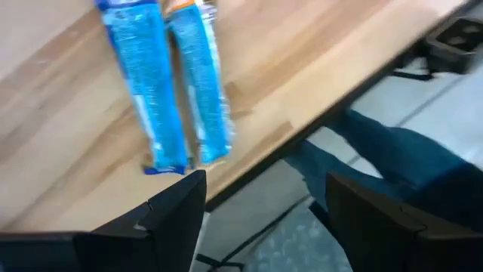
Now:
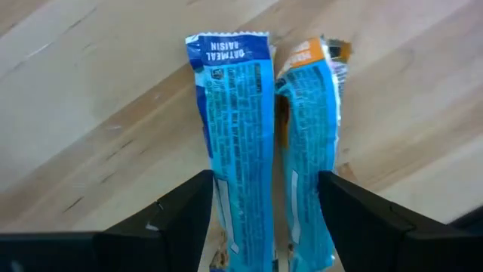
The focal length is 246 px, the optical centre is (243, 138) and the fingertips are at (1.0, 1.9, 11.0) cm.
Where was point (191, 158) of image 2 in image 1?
[112, 82]
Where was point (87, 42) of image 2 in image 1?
out of view
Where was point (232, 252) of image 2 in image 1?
[156, 150]
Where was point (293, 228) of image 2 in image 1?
[198, 129]
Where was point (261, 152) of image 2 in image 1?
[162, 71]
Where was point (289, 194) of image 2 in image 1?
[189, 102]
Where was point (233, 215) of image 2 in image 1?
[150, 118]
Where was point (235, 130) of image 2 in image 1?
[141, 56]
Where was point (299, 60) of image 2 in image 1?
[178, 4]
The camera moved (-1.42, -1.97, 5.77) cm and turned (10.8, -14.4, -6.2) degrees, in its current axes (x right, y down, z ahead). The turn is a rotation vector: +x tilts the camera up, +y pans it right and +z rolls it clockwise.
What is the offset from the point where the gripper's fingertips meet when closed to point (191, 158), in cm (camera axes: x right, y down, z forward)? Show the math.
Match in image 1: (112, 82)
Lens distortion: small
Corrected for the turn = (112, 82) rotated by (-10.8, 14.4, 6.2) degrees = (189, 123)
Disparity in y = 123 − 158 = -35 px
Pixels from centre = 123 − 138 = -15 px
Depth = (focal length × move down − pixels from centre × move ahead) ÷ disparity = (246 × (-1.97) − (-15) × 5.77) ÷ (-35) = (-484.62 − (-86.55)) ÷ (-35) = -398.07 ÷ (-35) = 11.4 cm
Right of the camera = (x − centre x) × depth ÷ focal length = (191 − 243) × 11.4 ÷ 246 = -2.4 cm
Down from the camera = (y − centre y) × depth ÷ focal length = (158 − 138) × 11.4 ÷ 246 = 0.9 cm
From the fingertips = (right, down, depth) − fingertips = (-2.4, 0.9, 11.4) − (1.0, 1.9, 11.0) = (-3.4, -1.0, 0.4) cm
Would closing now pinch that exact spot? maybe
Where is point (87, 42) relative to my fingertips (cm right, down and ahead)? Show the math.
Match in image 1: out of view, so can't triangulate
Depth by eye ≈ 9.2 cm
Right of the camera = (x − centre x) × depth ÷ focal length = (87 − 243) × 9.2 ÷ 246 = -5.8 cm
Down from the camera = (y − centre y) × depth ÷ focal length = (42 − 138) × 9.2 ÷ 246 = -3.6 cm
From the fingertips = (right, down, depth) − fingertips = (-5.8, -3.6, 9.2) − (1.0, 1.9, 11.0) = (-6.8, -5.5, -1.8) cm
Would closing now pinch that exact spot? no
